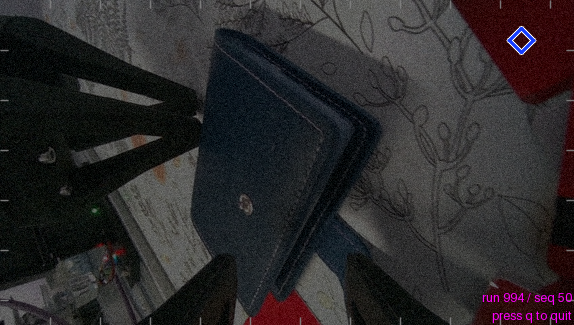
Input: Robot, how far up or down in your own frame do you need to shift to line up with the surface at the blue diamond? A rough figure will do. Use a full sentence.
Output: Measured in the wrist cam image, the surface at the blue diamond's vertical distance from the end effector's aim line is 7cm up.
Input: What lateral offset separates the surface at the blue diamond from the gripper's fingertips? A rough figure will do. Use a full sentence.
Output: Compared with the fingertips, the surface at the blue diamond sits off to the side by 5cm to the right.
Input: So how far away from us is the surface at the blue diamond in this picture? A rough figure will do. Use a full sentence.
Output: The camera sees the surface at the blue diamond at a depth of 6cm.
